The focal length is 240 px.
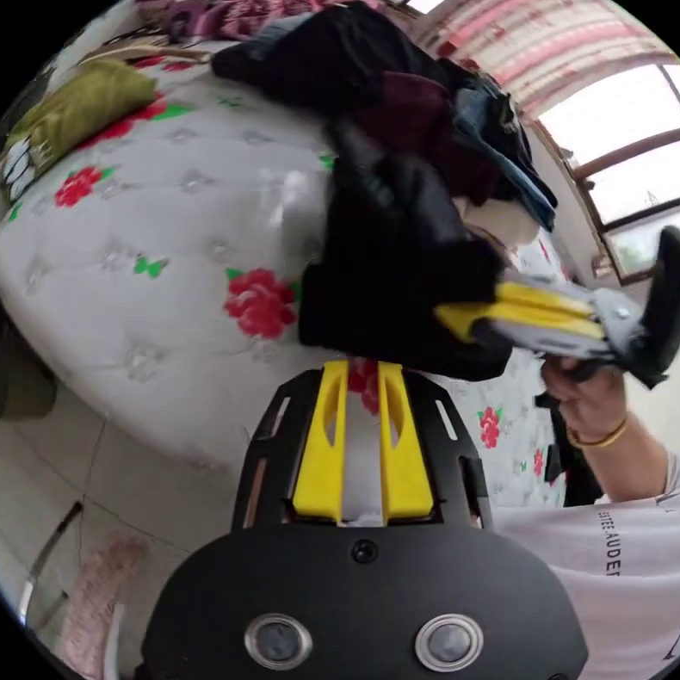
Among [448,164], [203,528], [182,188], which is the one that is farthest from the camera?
[448,164]

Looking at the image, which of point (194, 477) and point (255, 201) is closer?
point (194, 477)

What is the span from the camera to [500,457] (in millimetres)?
408

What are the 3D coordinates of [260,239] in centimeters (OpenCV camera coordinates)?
(-10.4, -12.9, 29.2)

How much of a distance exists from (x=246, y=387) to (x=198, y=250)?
0.561 feet

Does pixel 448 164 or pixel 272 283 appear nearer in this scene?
pixel 272 283

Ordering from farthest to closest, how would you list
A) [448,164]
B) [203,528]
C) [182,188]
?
1. [448,164]
2. [182,188]
3. [203,528]

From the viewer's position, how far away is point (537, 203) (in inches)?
16.94

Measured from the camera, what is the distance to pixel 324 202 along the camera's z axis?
1.149 feet

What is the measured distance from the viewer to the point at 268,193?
314mm

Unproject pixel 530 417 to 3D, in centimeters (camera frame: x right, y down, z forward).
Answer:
(53.0, 20.9, 51.5)

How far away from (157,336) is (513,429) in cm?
68.6

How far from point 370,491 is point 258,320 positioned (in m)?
0.249

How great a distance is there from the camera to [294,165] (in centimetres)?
35.1

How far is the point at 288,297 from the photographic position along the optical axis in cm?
28.9

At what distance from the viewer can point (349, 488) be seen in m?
0.251

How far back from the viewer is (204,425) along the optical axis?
211 mm

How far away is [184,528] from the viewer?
16.7 centimetres

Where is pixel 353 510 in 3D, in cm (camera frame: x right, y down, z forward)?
(1.1, 20.7, 24.9)

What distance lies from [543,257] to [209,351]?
5.260 feet

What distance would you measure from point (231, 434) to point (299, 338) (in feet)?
0.422

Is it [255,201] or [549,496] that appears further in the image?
[549,496]

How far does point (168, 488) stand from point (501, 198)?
81.0 centimetres
